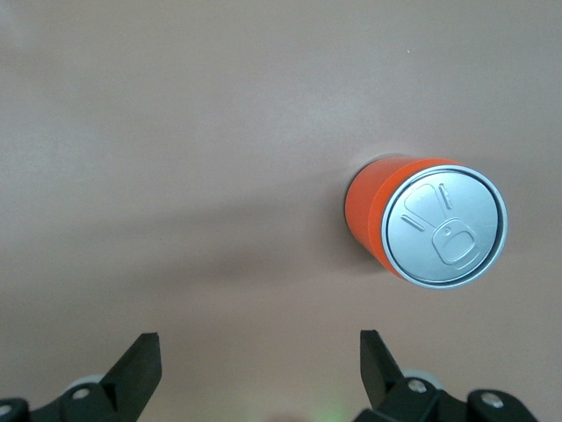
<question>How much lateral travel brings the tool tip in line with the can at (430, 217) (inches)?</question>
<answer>8.0 to the right</answer>
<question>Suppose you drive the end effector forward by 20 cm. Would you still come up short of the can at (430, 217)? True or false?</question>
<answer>true</answer>
